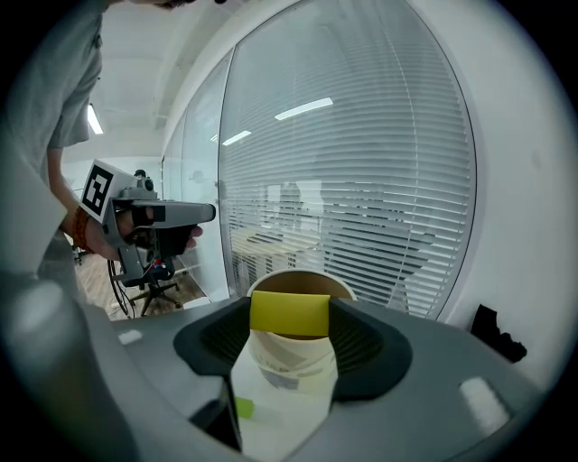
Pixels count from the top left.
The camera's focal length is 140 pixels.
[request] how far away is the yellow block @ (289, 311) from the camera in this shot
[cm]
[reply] approx. 9.0 centimeters
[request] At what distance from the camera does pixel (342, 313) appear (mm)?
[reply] approx. 70 millimeters
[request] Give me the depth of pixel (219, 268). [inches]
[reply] approx. 34.9 inches
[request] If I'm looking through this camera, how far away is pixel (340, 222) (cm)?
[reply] approx. 40.5 centimeters
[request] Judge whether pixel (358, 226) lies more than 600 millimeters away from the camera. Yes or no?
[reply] no
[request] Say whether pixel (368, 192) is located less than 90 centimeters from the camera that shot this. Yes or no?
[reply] yes
